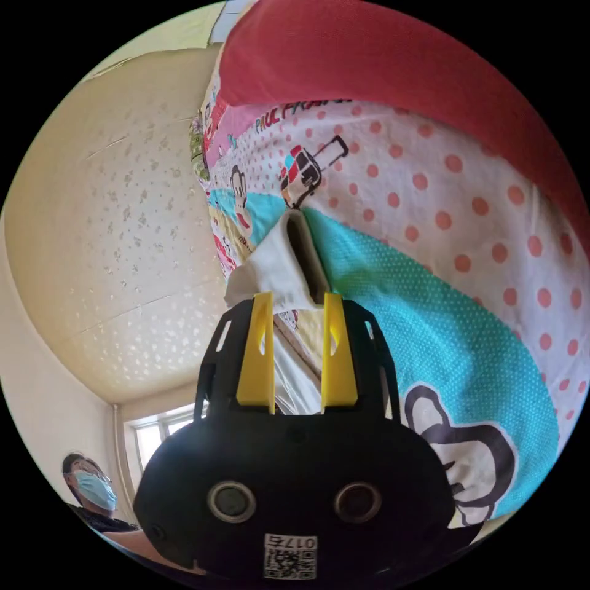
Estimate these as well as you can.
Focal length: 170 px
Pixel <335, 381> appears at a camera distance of 65 millimetres.
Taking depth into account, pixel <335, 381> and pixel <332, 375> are 3 millimetres apart.
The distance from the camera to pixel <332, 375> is 68 millimetres.
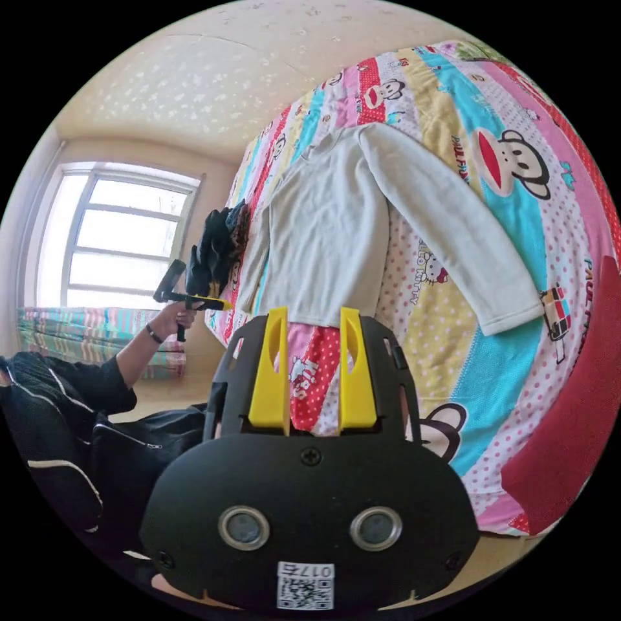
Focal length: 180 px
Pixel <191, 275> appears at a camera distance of 697 millimetres.
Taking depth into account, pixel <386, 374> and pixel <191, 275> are 868 millimetres apart.
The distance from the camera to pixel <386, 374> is 74 millimetres.
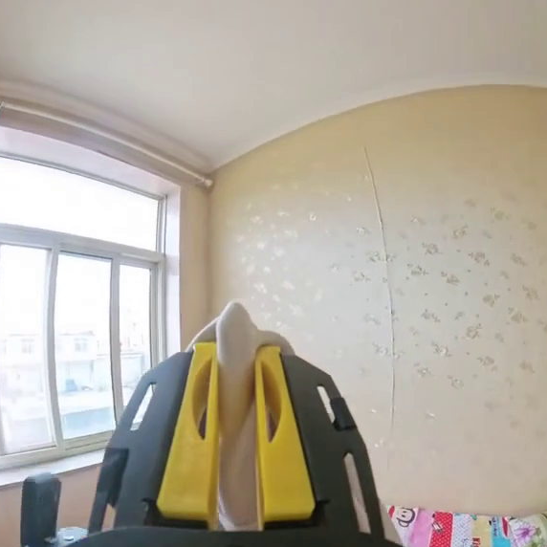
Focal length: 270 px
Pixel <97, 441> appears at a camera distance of 1077 millimetres.
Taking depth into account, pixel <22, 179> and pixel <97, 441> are 1632 millimetres apart.
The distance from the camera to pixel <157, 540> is 30 millimetres.
